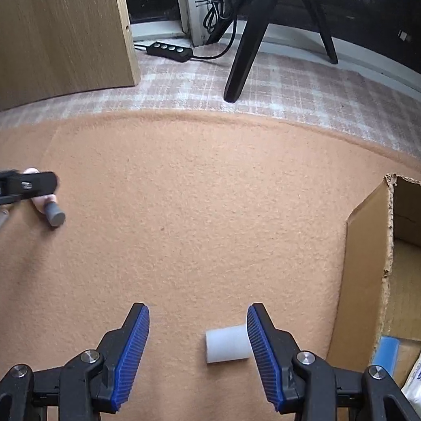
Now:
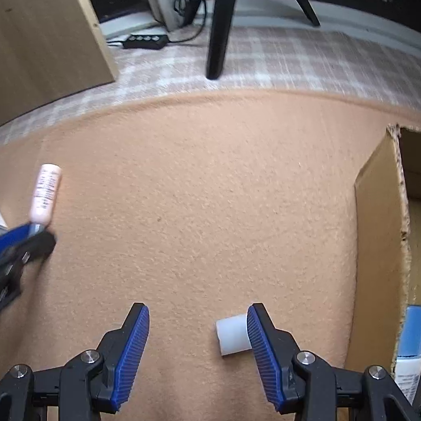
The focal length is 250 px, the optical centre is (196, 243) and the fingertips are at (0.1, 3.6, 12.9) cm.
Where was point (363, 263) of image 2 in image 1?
[346, 293]
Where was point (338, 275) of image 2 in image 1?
[321, 302]
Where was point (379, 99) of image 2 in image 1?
[382, 144]
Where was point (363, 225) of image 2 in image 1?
[350, 259]
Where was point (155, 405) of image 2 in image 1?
[136, 405]
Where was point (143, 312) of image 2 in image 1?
[143, 313]
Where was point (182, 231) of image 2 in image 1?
[183, 243]
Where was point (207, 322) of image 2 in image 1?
[196, 331]
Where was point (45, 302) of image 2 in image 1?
[37, 292]
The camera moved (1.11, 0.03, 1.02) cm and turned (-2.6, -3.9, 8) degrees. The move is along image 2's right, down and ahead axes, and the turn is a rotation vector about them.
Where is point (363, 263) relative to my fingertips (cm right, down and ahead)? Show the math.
Match in image 1: (346, 293)
Lens distortion: too large to triangulate
Depth by eye: about 12.3 cm
Right of the camera: about 9.9 cm
Down from the camera: about 1.2 cm
Offset = (right, down, depth) - fingertips = (9.9, 1.2, 12.3) - (0.1, 3.6, 12.9) = (9.8, -2.4, -0.6) cm
Would closing now pinch that exact spot? no
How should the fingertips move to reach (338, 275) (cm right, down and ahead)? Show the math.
Match in image 1: (321, 302)
Lens distortion: too large to triangulate
Depth by eye: about 13.7 cm
Right of the camera: about 8.9 cm
Down from the camera: about 2.0 cm
Offset = (right, down, depth) - fingertips = (8.9, 2.0, 13.7) - (0.1, 3.6, 12.9) = (8.8, -1.6, 0.8) cm
Would closing now pinch that exact spot? no
